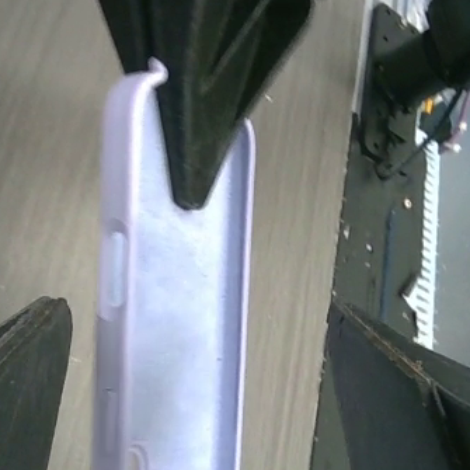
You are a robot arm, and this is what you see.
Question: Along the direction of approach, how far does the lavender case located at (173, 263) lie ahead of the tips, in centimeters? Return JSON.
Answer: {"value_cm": 2.5}

